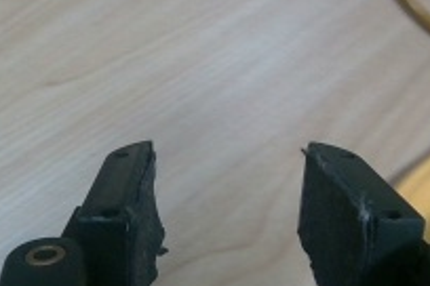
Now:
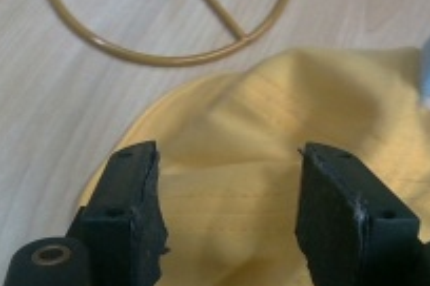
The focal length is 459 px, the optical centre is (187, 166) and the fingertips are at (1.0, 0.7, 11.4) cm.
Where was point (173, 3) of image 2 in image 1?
out of view
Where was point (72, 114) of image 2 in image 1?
[386, 96]
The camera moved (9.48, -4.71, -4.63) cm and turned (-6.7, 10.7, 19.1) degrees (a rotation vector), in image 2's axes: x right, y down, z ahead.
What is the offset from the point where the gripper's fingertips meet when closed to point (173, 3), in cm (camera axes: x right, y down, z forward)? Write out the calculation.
Match in image 1: out of view, so can't triangulate
Estimated depth ≈ 28.0 cm
Right of the camera = (x - centre x) · depth / focal length = (173 - 187) · 28.0 / 459 = -0.9 cm
Down from the camera = (y - centre y) · depth / focal length = (3 - 166) · 28.0 / 459 = -9.9 cm
Offset = (right, down, depth) - fingertips = (-0.9, -9.9, 28.0) - (1.0, 0.7, 11.4) = (-1.9, -10.6, 16.6) cm
Would closing now pinch that exact spot? no
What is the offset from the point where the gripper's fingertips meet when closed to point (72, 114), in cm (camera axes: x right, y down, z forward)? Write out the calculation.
Match in image 1: (386, 96)
Lens distortion: small
Without the rotation = (386, 96) rotated by (6.7, -10.7, -19.1) degrees = (256, -1)
Parallax in x = 256 - 72 = 184 px
Pixels from centre = 256 - 187 = 69 px
Depth = (focal length · move right - pixels from centre · move ahead) / parallax = (459 · 9.48 - 69 · (-4.63)) / 184 = (4351.32 - (-319.47)) / 184 = 4670.79 / 184 = 25.4 cm
Right of the camera = (x - centre x) · depth / focal length = (72 - 187) · 25.4 / 459 = -6.4 cm
Down from the camera = (y - centre y) · depth / focal length = (114 - 166) · 25.4 / 459 = -2.9 cm
Offset = (right, down, depth) - fingertips = (-6.4, -2.9, 25.4) - (1.0, 0.7, 11.4) = (-7.4, -3.6, 14.0) cm
Would closing now pinch that exact spot? no
